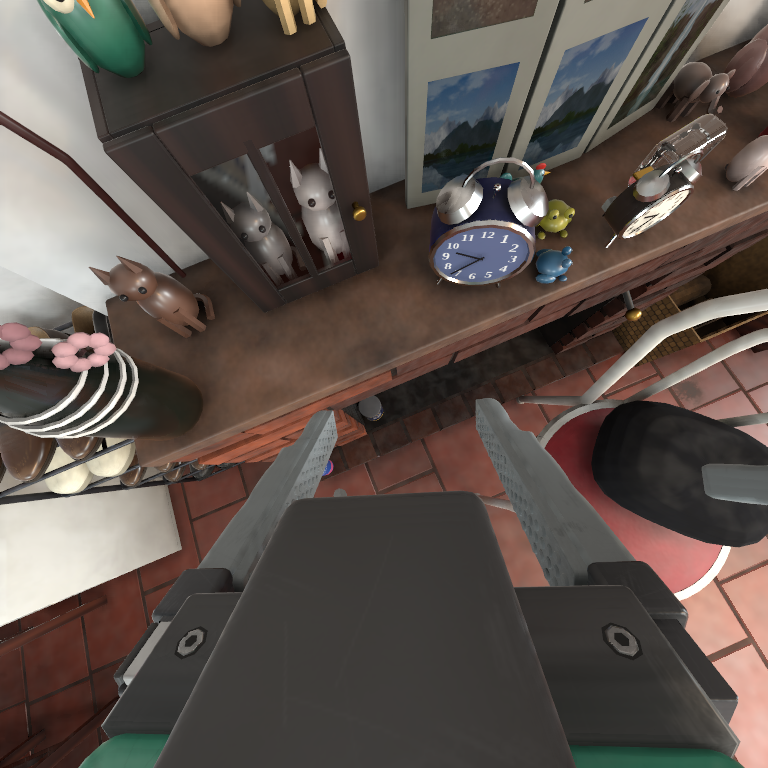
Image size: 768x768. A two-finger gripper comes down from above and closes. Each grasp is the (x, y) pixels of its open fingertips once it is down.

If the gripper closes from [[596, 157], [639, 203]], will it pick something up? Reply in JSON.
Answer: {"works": false, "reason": "finger_hits_object"}

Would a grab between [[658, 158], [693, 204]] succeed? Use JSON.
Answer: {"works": true}

